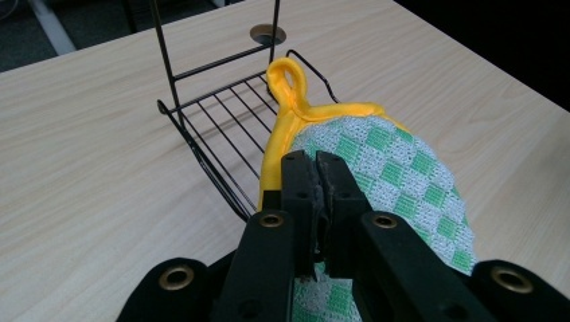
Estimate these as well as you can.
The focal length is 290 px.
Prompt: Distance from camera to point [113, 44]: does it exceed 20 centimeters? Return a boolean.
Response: True

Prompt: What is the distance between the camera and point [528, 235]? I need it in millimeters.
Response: 274 millimeters

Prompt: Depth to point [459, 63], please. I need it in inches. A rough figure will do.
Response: 17 inches

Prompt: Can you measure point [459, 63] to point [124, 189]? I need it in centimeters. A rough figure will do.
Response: 46 centimeters

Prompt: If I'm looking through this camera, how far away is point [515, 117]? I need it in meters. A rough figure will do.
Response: 0.37 meters

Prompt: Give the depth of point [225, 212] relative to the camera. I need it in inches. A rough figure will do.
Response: 10 inches

